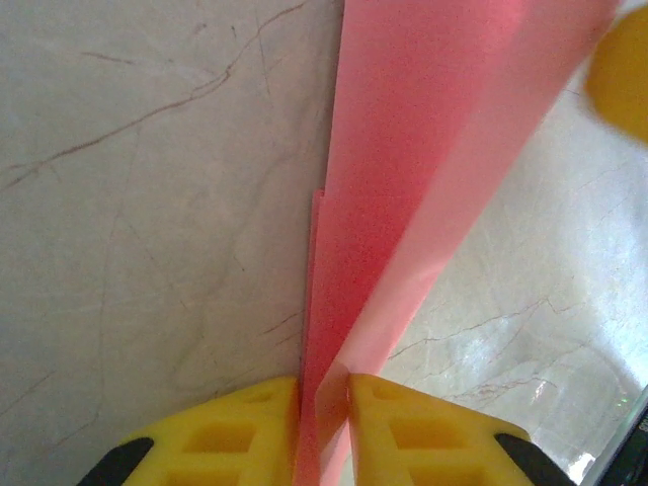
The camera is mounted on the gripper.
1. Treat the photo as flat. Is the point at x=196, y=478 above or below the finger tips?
below
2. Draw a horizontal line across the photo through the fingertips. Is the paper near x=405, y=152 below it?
no
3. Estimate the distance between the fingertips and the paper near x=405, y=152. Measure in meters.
0.060 m
